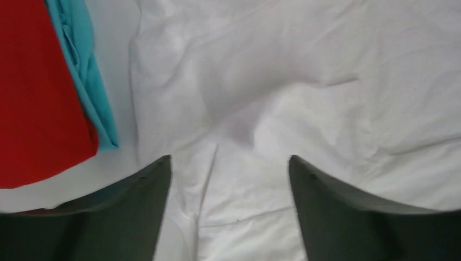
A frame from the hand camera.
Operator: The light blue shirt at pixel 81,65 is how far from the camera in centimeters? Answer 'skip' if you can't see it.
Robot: 25.0
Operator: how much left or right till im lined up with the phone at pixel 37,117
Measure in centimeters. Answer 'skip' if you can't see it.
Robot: skip
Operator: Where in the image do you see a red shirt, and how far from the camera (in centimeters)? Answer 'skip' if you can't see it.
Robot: 38,92, 22.8 centimeters
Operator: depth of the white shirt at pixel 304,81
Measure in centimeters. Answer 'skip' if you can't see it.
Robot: 23.4
